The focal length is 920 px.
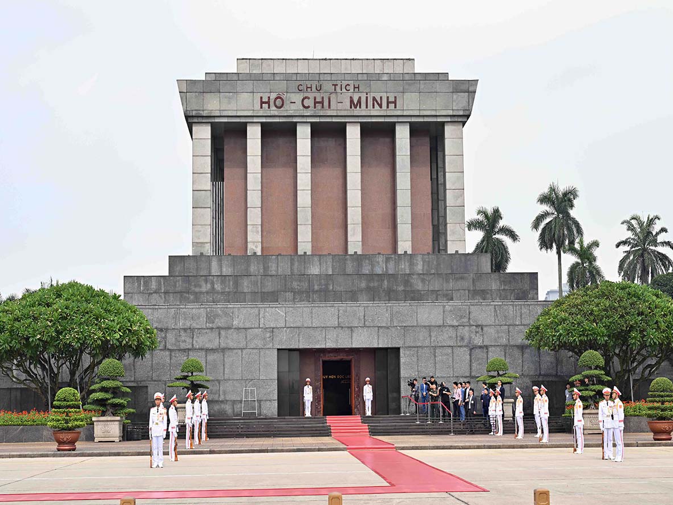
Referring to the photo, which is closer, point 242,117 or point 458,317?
point 458,317

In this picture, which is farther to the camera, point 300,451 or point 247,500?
point 300,451

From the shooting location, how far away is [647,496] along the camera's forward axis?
1566cm

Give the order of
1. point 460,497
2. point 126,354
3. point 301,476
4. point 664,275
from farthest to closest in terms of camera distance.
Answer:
point 664,275
point 126,354
point 301,476
point 460,497

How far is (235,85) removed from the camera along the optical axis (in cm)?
4504

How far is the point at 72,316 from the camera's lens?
107 ft

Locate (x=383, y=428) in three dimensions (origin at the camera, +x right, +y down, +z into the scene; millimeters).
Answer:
(1713, 6414, 33395)

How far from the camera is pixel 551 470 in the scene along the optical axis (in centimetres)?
2028

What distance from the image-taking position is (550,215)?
78615mm

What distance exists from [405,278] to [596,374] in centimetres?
1040

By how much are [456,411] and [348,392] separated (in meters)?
5.11

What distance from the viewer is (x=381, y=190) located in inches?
1820

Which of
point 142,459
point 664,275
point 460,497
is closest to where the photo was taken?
point 460,497

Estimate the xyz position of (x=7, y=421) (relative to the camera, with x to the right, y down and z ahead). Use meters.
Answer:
(-11.24, 5.77, 31.48)

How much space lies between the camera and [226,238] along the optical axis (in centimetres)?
4532

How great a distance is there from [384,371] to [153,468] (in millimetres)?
17026

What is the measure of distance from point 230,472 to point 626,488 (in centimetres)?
862

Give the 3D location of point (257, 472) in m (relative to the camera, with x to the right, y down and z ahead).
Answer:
(-1.78, 4.94, 20.67)

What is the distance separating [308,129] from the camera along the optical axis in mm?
45230

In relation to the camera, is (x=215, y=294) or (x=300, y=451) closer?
(x=300, y=451)

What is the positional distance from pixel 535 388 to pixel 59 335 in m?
16.5

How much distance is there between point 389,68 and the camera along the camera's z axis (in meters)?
47.6

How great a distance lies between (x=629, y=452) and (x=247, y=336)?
16.4 metres
